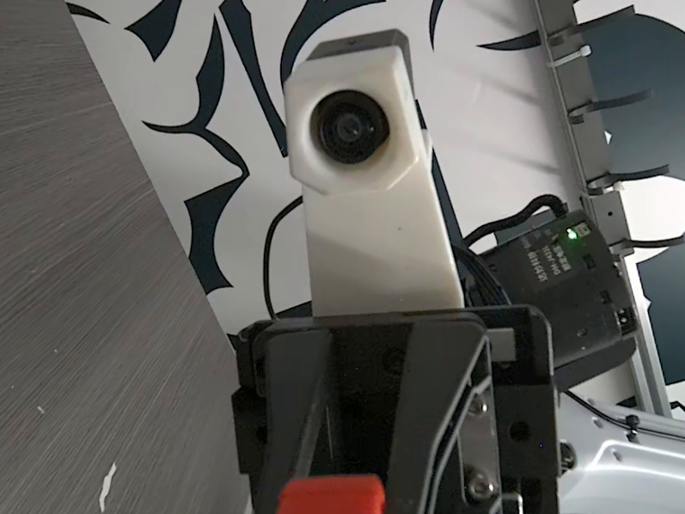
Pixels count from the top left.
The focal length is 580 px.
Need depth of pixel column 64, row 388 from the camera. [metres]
0.377 meters

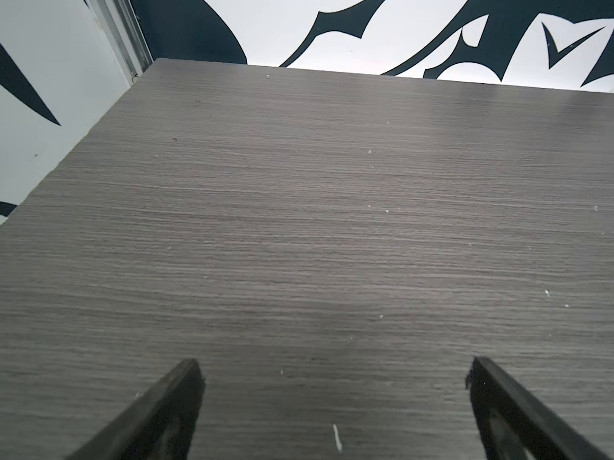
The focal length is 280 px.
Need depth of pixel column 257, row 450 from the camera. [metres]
0.138 meters

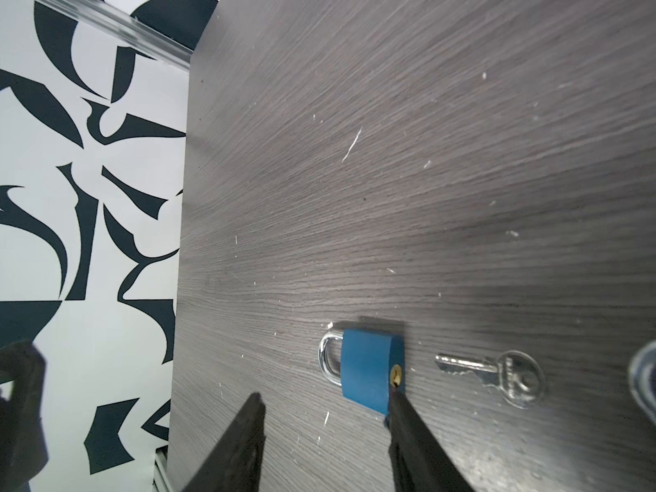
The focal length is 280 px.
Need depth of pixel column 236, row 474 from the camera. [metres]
0.064 meters

